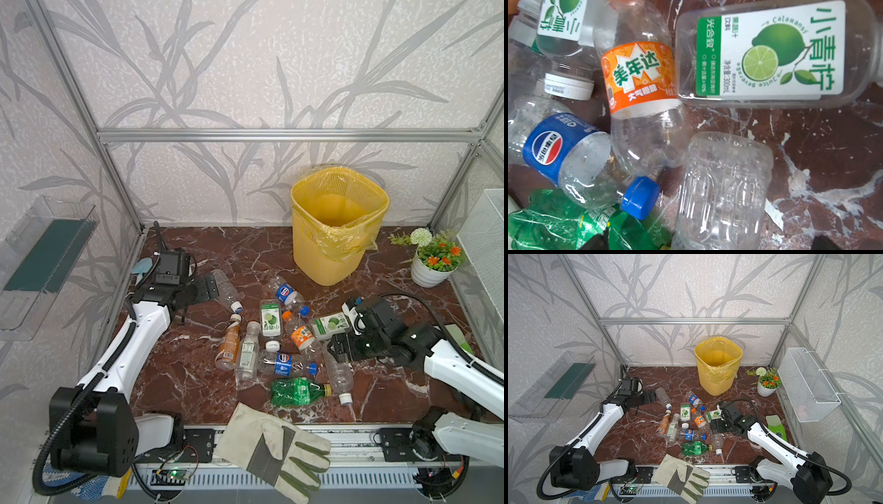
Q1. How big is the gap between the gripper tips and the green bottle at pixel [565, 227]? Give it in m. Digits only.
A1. 0.168

